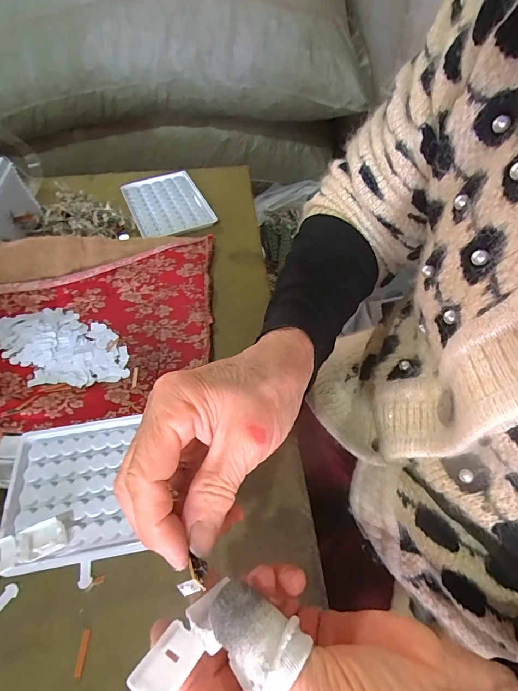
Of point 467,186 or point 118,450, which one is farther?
point 118,450

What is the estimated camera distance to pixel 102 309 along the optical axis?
14.56 inches

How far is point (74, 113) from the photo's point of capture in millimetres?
997

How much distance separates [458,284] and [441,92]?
0.118 metres

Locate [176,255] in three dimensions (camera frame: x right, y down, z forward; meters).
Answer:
(-0.090, -0.099, 0.410)

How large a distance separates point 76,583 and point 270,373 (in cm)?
19.3

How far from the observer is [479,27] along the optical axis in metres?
0.191

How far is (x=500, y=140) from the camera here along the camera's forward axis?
0.192 m

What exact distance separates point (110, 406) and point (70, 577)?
0.119m

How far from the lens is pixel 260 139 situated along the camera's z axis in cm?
129.7

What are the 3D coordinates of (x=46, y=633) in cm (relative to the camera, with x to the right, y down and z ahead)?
(-13.0, 17.6, 22.9)

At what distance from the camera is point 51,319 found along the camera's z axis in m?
0.356

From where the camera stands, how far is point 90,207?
16.89 inches

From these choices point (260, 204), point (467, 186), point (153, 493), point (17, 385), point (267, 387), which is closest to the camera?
point (153, 493)

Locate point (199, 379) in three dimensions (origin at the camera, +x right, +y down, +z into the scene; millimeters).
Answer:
(-29, 16, 183)

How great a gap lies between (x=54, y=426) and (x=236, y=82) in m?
1.143

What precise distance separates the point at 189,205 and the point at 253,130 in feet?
3.050

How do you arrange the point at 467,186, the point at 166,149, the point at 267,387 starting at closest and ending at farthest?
the point at 267,387, the point at 467,186, the point at 166,149

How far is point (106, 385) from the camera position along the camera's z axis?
1.055 feet

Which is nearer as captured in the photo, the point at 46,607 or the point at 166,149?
the point at 46,607

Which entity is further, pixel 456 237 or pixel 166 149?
pixel 166 149

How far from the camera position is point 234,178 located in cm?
53.3

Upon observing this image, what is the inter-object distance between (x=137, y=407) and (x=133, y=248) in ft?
0.612
